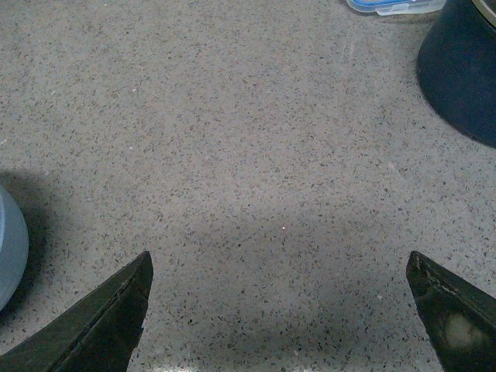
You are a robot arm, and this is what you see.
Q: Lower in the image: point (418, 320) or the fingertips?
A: In the image, point (418, 320) appears lower than the fingertips.
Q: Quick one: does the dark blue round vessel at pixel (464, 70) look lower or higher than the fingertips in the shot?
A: The dark blue round vessel at pixel (464, 70) is higher in the shot.
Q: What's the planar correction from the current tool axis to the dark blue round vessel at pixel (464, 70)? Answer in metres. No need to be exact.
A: Move the gripper 0.15 m right and 0.03 m up.
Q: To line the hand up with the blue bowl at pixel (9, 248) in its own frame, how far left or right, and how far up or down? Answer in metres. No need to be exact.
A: The in-plane displacement from the gripper axis to the blue bowl at pixel (9, 248) amounts to 0.15 m left and 0.05 m down.
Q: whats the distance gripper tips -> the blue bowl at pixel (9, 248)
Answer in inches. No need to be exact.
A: My estimate: 7 in.
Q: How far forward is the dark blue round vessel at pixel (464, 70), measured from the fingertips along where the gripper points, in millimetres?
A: Looks like 163 mm.
